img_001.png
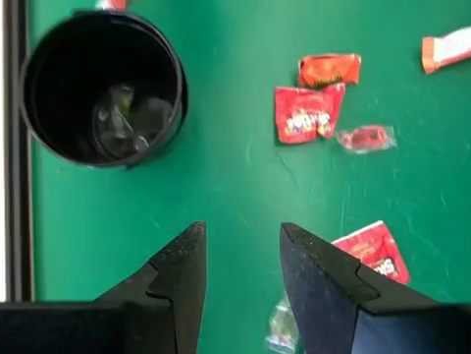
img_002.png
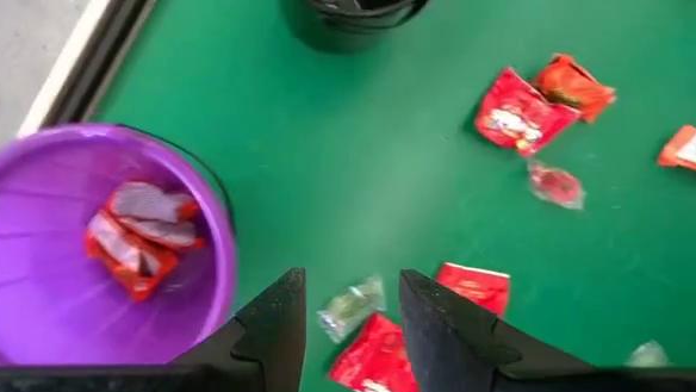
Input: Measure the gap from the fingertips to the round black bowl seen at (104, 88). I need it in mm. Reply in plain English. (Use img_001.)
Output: Distance from the fingertips to the round black bowl seen at (104, 88): 333mm.
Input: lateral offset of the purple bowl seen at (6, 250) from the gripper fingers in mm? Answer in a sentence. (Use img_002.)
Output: With respect to the gripper tips, the lateral displacement of the purple bowl seen at (6, 250) is 213mm left.
